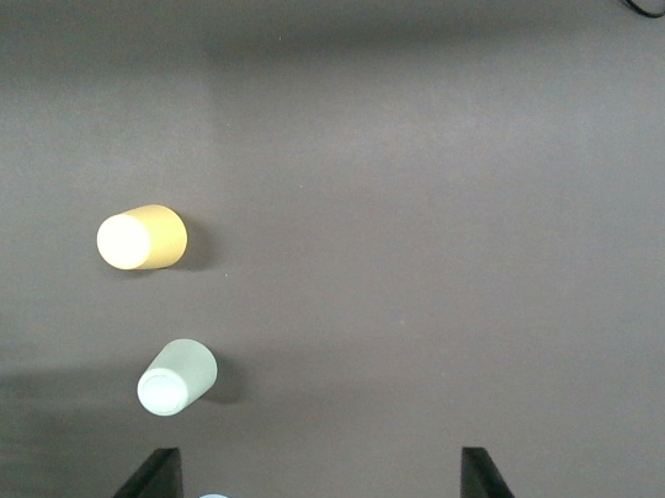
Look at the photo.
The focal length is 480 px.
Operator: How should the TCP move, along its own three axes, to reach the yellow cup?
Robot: 19.5 cm left, 8.1 cm up, 34.0 cm forward
